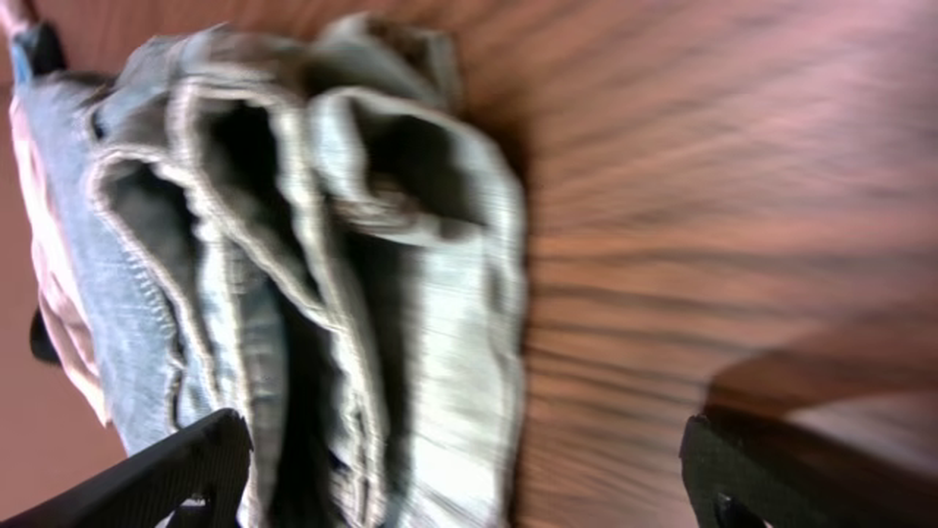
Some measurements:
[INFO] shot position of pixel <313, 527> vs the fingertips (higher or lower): Lower.
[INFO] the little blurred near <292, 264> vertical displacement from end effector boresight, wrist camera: Up: 2.0 centimetres.
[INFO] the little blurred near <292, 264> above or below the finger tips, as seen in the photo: Above.
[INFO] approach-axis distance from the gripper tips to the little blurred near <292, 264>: 3.9 centimetres.
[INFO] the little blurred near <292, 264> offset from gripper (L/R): Left: 4.5 centimetres.
